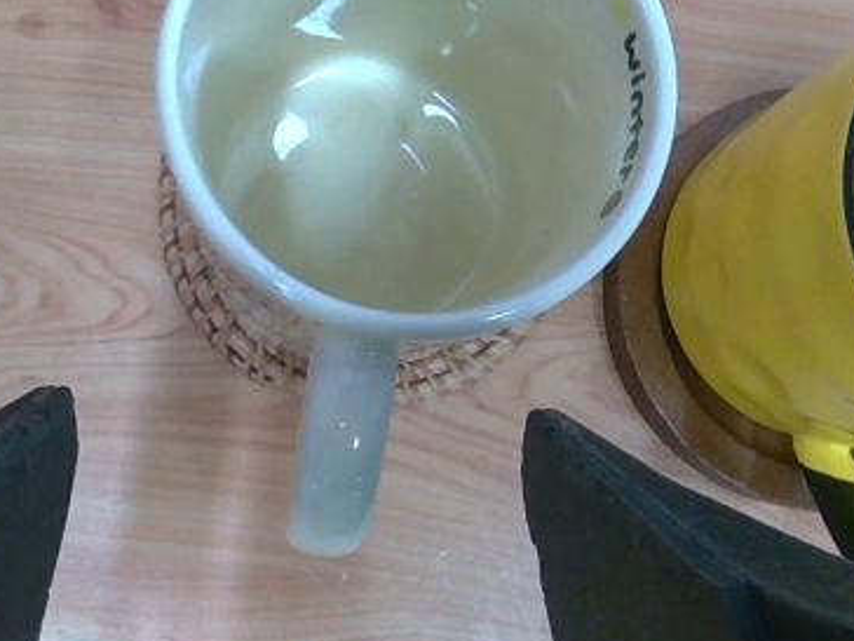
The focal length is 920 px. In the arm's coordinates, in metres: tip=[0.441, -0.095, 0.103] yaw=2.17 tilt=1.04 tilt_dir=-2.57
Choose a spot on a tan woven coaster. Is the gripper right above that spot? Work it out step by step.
Tan woven coaster: pixel (263, 336)
Going straight down, the gripper lands at: (286, 438)
Error right in the picture: about -0.007 m
Error up in the picture: about 0.025 m
Picture right, in the arm's axes = (cos(yaw), sin(yaw)) = (cos(2.17), sin(2.17)) = (-0.564, 0.826)
Picture up, in the arm's axes = (-sin(yaw), cos(yaw)) = (-0.826, -0.564)
Move = error right * picture right + error up * picture up = -0.007 * (-0.564, 0.826) + 0.025 * (-0.826, -0.564) = (-0.017, -0.020) m
New position = tip + move = (0.441, -0.095) + (-0.017, -0.020) = (0.424, -0.115) m
Distance to move = sqrt((-0.017)^2 + (-0.020)^2) = 0.026 m
Lined up (within 0.02 m)? 0.026 >= 0.02, so no
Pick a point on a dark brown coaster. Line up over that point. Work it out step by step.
Dark brown coaster: pixel (742, 454)
Going straight down, the gripper lands at: (286, 438)
Error right in the picture: about 0.114 m
Error up in the picture: about -0.002 m
Picture right, in the arm's axes = (cos(yaw), sin(yaw)) = (cos(2.17), sin(2.17)) = (-0.564, 0.826)
Picture up, in the arm's axes = (-sin(yaw), cos(yaw)) = (-0.826, -0.564)
Move = error right * picture right + error up * picture up = 0.114 * (-0.564, 0.826) + (-0.002) * (-0.826, -0.564) = (-0.063, 0.095) m
New position = tip + move = (0.441, -0.095) + (-0.063, 0.095) = (0.378, 0.000) m
Distance to move = sqrt((-0.063)^2 + 0.095^2) = 0.114 m
Lined up already (within 0.02 m)? 0.114 >= 0.02, so no
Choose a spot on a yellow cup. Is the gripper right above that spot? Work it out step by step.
Yellow cup: pixel (852, 247)
Going straight down, the gripper lands at: (286, 438)
Error right in the picture: about 0.091 m
Error up in the picture: about 0.030 m
Picture right, in the arm's axes = (cos(yaw), sin(yaw)) = (cos(2.17), sin(2.17)) = (-0.564, 0.826)
Picture up, in the arm's axes = (-sin(yaw), cos(yaw)) = (-0.826, -0.564)
Move = error right * picture right + error up * picture up = 0.091 * (-0.564, 0.826) + 0.030 * (-0.826, -0.564) = (-0.076, 0.058) m
New position = tip + move = (0.441, -0.095) + (-0.076, 0.058) = (0.365, -0.037) m
Distance to move = sqrt((-0.076)^2 + 0.058^2) = 0.096 m
Lined up (within 0.02 m)? 0.096 >= 0.02, so no
